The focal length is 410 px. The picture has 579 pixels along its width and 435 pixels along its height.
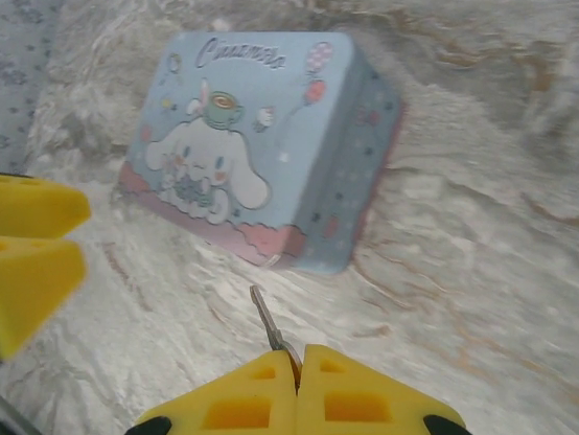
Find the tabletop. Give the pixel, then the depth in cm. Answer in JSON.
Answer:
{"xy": [500, 279], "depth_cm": 20.9}

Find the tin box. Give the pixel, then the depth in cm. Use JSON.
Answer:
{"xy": [270, 154], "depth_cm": 22.1}

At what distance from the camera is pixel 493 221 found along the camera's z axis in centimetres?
21.6

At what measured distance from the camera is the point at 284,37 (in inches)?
9.09

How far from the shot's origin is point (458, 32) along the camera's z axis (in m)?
0.25

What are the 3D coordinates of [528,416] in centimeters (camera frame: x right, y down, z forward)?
(11.3, 9.4, 19.0)

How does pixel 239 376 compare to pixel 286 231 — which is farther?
pixel 286 231

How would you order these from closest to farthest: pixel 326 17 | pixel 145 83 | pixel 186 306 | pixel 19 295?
pixel 19 295
pixel 326 17
pixel 186 306
pixel 145 83

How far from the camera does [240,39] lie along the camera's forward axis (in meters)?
0.26

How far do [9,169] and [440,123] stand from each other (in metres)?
0.73

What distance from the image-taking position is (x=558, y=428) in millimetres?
182

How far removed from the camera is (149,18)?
49.2 centimetres

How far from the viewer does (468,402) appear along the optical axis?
0.676 ft

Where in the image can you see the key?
[268,323]

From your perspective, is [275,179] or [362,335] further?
[362,335]

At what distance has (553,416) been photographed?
0.18m

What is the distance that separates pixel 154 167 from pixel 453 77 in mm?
205

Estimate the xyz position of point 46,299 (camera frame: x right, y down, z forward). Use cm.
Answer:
(-8.3, 2.8, 13.9)

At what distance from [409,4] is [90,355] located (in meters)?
0.43

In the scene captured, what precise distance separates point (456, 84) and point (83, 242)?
432 mm
